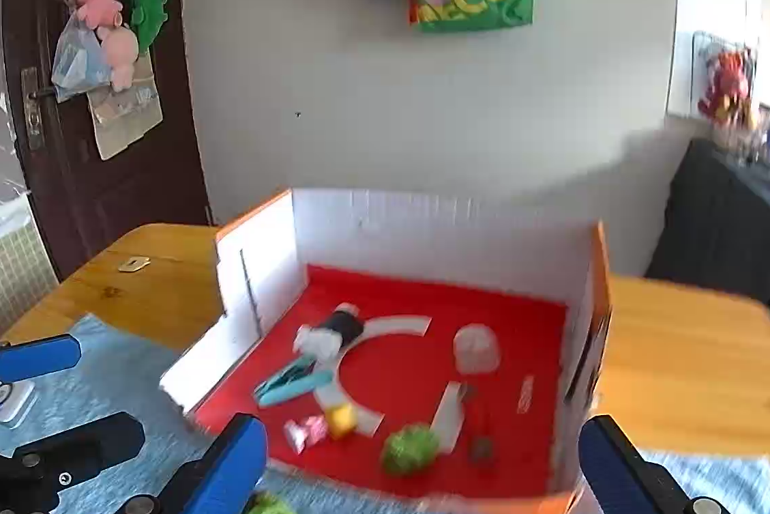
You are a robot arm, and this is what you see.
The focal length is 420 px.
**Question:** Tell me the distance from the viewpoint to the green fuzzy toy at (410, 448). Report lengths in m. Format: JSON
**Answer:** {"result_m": 0.24}

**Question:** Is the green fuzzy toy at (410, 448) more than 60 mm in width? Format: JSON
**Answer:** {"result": false}

